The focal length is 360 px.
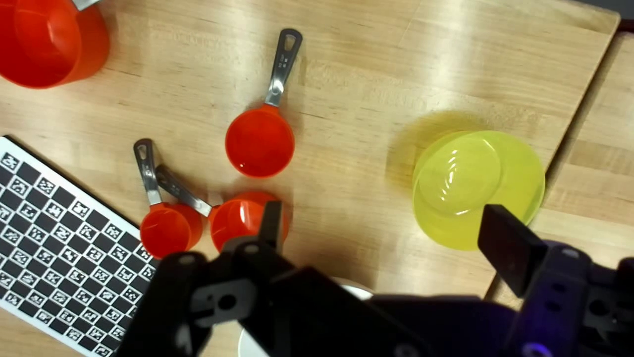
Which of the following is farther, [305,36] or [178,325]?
[305,36]

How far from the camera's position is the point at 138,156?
36.6 cm

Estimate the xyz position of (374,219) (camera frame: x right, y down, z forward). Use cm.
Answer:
(6.2, 4.4, 39.8)

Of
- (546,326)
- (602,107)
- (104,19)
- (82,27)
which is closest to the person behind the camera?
(546,326)

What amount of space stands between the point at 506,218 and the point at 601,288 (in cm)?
3.8

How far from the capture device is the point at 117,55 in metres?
0.338

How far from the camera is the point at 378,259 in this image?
417mm

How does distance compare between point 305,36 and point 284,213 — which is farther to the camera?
point 284,213

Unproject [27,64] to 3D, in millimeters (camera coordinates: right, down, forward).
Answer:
(-257, -102, 322)

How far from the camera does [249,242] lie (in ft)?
0.381

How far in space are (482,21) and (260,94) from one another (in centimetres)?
21.2

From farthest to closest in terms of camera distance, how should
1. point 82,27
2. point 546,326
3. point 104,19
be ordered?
point 104,19
point 82,27
point 546,326

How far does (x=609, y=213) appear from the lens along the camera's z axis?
39.1cm

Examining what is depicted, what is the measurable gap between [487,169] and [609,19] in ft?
0.541

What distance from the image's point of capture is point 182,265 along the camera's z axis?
10.3 cm

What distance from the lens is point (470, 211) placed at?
390 mm

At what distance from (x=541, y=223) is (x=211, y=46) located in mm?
388

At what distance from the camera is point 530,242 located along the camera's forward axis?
4.98 inches

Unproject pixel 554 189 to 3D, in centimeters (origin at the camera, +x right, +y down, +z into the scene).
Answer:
(24.9, 1.0, 38.4)

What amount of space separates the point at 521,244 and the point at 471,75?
25.5 centimetres

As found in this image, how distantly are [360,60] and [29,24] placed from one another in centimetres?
29.6

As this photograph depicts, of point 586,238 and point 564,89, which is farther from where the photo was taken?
point 586,238

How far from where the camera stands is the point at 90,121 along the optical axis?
0.361m
